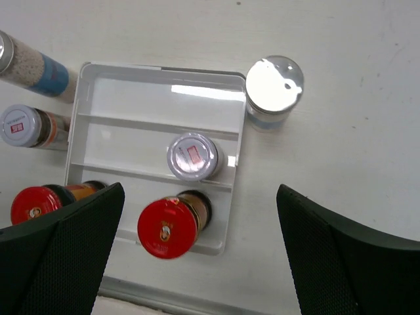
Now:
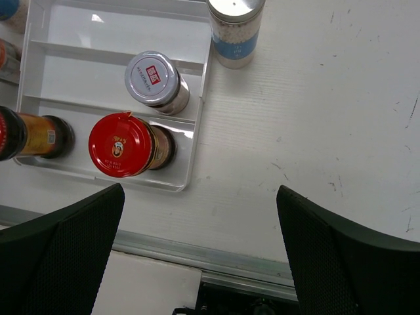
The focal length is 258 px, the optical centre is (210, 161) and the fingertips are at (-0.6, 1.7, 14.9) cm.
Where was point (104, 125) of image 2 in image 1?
[152, 210]
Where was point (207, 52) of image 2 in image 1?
[241, 122]
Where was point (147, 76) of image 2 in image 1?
[188, 156]
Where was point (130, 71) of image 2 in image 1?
[171, 149]
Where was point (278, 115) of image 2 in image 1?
[311, 177]
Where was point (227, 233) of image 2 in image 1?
[263, 294]
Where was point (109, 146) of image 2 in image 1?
[157, 229]
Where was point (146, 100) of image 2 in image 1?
[187, 178]
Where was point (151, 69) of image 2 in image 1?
[192, 149]
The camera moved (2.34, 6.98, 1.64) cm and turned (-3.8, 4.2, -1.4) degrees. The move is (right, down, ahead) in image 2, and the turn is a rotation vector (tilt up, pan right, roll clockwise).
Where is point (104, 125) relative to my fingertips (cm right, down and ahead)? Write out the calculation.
In image 1: (152, 210)
Lens distortion: small
Corrected for the turn = (152, 210) rotated by (3.8, -4.2, 1.4) degrees = (131, 192)
Disparity in y = 192 - 125 = 67 px
Pixels from centre = 192 - 161 = 31 px
Depth = (focal length · move down - pixels from centre · move ahead) / disparity = (258 · 6.98 - 31 · 1.64) / 67 = (1800.84 - 50.84) / 67 = 1750 / 67 = 26.1 cm
Right of the camera = (x - centre x) · depth / focal length = (104 - 210) · 26.1 / 258 = -10.7 cm
Down from the camera = (y - centre y) · depth / focal length = (125 - 161) · 26.1 / 258 = -3.6 cm
Offset = (right, down, depth) - fingertips = (-10.7, -3.6, 26.1) - (-0.6, 1.7, 14.9) = (-10.1, -5.3, 11.2) cm
Would closing now pinch that exact spot? no
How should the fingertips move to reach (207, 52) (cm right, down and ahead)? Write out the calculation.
In image 1: (241, 122)
Lens distortion: small
Corrected for the turn = (241, 122) rotated by (3.8, -4.2, 1.4) degrees = (223, 105)
Disparity in y = 105 - 52 = 53 px
Pixels from centre = 105 - 161 = -56 px
Depth = (focal length · move down - pixels from centre · move ahead) / disparity = (258 · 6.98 - (-56) · 1.64) / 53 = (1800.84 - (-91.84)) / 53 = 1892.68 / 53 = 35.7 cm
Right of the camera = (x - centre x) · depth / focal length = (207 - 210) · 35.7 / 258 = -0.4 cm
Down from the camera = (y - centre y) · depth / focal length = (52 - 161) · 35.7 / 258 = -15.1 cm
Offset = (right, down, depth) - fingertips = (-0.4, -15.1, 35.7) - (-0.6, 1.7, 14.9) = (0.2, -16.8, 20.8) cm
Would closing now pinch that exact spot? no
